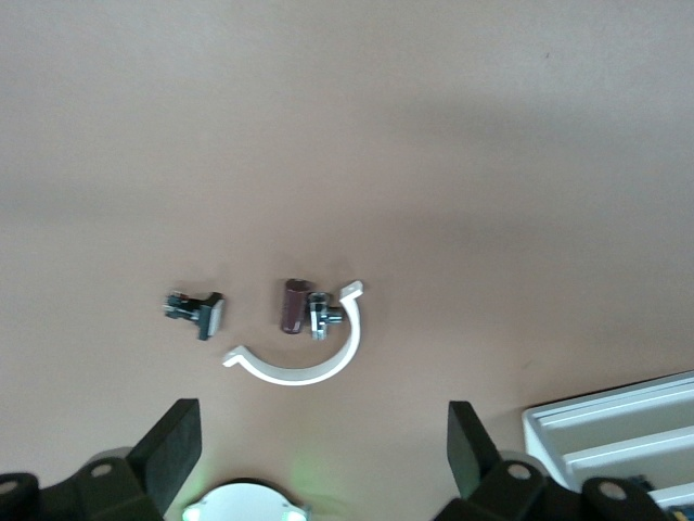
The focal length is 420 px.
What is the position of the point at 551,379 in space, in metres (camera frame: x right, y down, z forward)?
(0.285, 0.162, 0.592)

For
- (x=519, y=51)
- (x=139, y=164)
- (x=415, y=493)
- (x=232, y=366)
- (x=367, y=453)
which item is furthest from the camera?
(x=415, y=493)

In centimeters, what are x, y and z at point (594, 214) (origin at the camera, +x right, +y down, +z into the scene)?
(28.5, -5.9, 48.6)

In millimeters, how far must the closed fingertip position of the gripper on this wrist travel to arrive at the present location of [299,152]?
331

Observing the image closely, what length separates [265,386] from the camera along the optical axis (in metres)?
0.569

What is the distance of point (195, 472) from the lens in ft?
2.072

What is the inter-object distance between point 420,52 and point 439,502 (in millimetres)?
669

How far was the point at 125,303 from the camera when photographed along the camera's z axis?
50.4 cm

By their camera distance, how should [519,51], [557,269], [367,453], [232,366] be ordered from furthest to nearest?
[367,453] → [232,366] → [557,269] → [519,51]

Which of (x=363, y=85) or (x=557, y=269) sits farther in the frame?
(x=557, y=269)

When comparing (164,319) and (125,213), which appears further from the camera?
(164,319)

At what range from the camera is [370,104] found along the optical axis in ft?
1.384

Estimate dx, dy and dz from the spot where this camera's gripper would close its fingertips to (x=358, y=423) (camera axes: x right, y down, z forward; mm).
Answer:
(22, 167, 443)

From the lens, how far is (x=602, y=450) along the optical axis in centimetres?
52.7

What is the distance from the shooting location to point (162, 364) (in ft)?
1.786

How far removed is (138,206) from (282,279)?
176 millimetres

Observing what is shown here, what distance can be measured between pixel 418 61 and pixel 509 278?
27.4 cm

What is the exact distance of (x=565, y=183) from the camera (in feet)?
1.537

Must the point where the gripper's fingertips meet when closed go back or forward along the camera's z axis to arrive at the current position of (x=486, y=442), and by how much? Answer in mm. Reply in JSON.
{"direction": "back", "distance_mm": 45}

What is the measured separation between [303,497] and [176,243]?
0.458 meters

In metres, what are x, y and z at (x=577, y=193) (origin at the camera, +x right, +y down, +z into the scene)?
(0.258, -0.081, 0.474)

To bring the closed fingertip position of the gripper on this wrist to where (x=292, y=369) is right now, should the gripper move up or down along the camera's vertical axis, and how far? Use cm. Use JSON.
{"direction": "down", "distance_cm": 7.6}

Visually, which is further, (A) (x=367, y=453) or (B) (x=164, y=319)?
(A) (x=367, y=453)

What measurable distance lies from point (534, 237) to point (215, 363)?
428 millimetres

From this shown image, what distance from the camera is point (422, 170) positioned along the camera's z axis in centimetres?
45.4

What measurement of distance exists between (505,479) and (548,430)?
572mm

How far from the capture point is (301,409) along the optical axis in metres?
0.590
